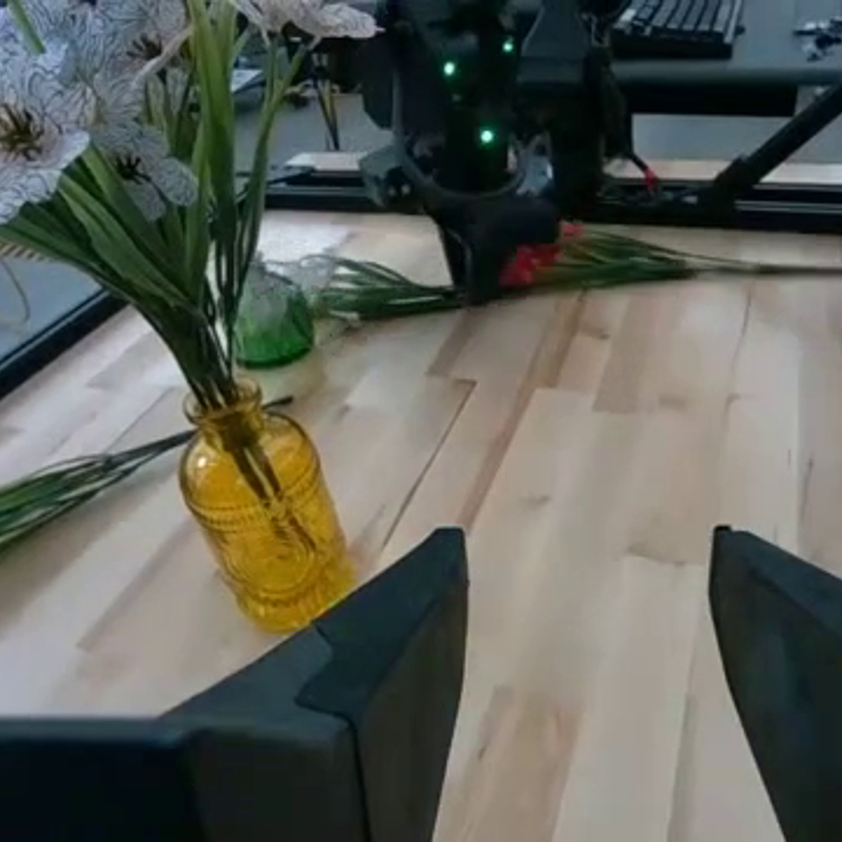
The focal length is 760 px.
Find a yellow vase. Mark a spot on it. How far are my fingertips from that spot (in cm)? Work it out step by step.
Where the fingertips would meet: pixel (593, 562), depth ≈ 11.0 cm
Yellow vase: pixel (253, 489), depth ≈ 33.9 cm
Ahead = object depth - fingertip depth = 33.9 - 11.0 = 22.9 cm
Right of the fingertips ≈ -13.1 cm
Down from the fingertips ≈ 0.8 cm
Total distance = √(ahead² + right² + down²) = √(22.9² + (-13.1)² + 0.8²) = 26.4 cm
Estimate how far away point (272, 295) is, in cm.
57.3
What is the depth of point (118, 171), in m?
0.219
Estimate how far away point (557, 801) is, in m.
0.309
